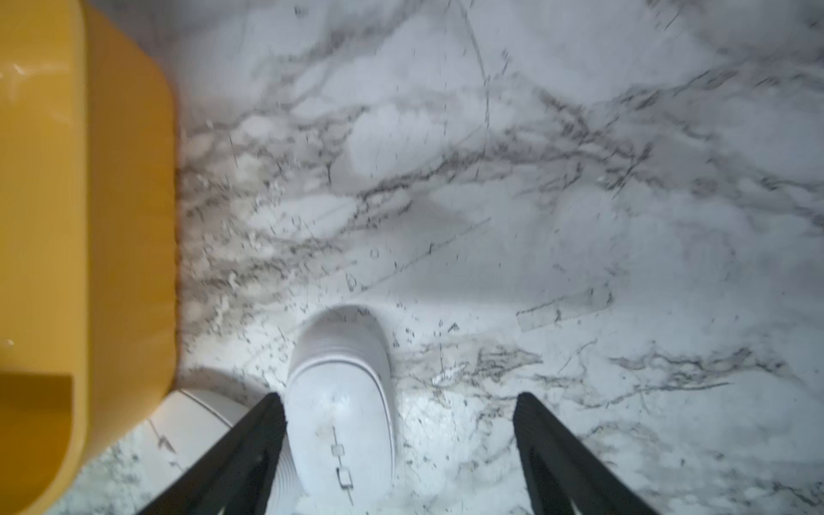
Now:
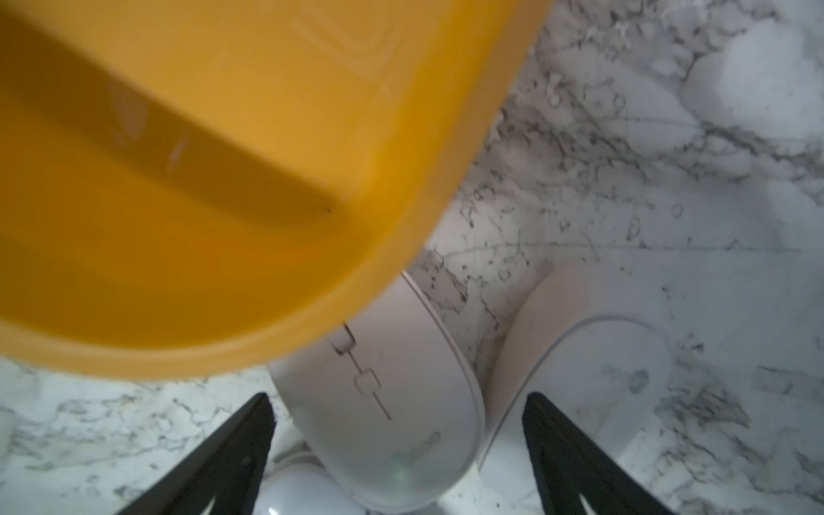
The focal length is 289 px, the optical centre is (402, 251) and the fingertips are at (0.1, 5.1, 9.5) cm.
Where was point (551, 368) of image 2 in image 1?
[290, 417]
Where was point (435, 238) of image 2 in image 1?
[230, 361]
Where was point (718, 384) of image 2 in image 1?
[490, 343]
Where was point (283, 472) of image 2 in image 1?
out of view
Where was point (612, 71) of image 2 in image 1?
[282, 208]
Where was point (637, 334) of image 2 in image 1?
[325, 371]
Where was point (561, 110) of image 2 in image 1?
[264, 248]
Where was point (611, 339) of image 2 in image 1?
[312, 382]
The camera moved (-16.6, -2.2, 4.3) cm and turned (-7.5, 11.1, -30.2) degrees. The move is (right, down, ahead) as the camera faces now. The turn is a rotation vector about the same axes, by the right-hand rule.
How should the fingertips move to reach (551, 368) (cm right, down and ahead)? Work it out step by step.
Same point in image 1: (290, 417)
Lens distortion: small
Without the rotation = (290, 417) rotated by (7.5, -11.1, 30.2) degrees = (163, 291)
Parallax in x = 163 - 551 = -388 px
Pixels from centre = 163 - 402 = -239 px
Depth = (focal length * move right - pixels from centre * move ahead) / parallax = (289 * (-16.6) - (-239) * 4.3) / (-388) = (-4797.4 - (-1027.7)) / (-388) = -3769.7 / (-388) = 9.7 cm
Right of the camera: about 5.0 cm
Down from the camera: about 3.7 cm
Offset = (right, down, depth) - fingertips = (5.0, 3.7, 9.7) - (0.1, 5.1, 9.5) = (4.9, -1.4, 0.2) cm
Is that point where the fingertips would close? maybe
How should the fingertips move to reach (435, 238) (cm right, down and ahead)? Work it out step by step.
Same point in image 1: (230, 361)
Lens distortion: small
Without the rotation = (230, 361) rotated by (7.5, -11.1, 30.2) degrees = (121, 206)
Parallax in x = 121 - 435 = -314 px
Pixels from centre = 121 - 402 = -281 px
Depth = (focal length * move right - pixels from centre * move ahead) / parallax = (289 * (-16.6) - (-281) * 4.3) / (-314) = (-4797.4 - (-1208.3)) / (-314) = -3589.1 / (-314) = 11.4 cm
Right of the camera = (x - centre x) * depth / focal length = (435 - 402) * 11.4 / 289 = 1.3 cm
Down from the camera = (y - centre y) * depth / focal length = (238 - 251) * 11.4 / 289 = -0.5 cm
Offset = (right, down, depth) - fingertips = (1.3, -0.5, 11.4) - (0.1, 5.1, 9.5) = (1.2, -5.6, 1.9) cm
Is that point where the fingertips would close? no
